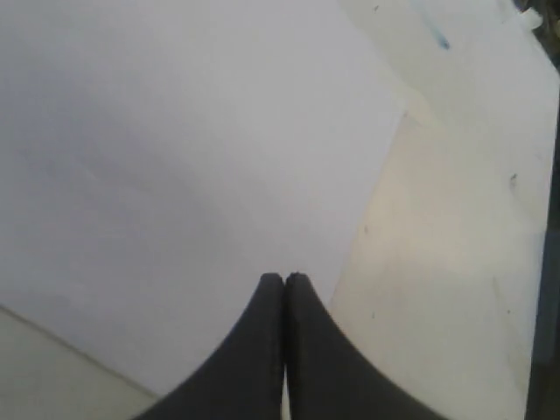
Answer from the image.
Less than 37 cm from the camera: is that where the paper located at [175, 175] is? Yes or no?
Yes.
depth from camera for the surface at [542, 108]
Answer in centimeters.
Approx. 40.2 cm.
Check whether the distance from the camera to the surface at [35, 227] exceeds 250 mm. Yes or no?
No.
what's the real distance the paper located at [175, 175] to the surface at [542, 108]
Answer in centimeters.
Approx. 37.2 cm.
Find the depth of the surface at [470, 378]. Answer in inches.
Approx. 9.0 in.
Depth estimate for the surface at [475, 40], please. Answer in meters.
Approx. 0.367 m.
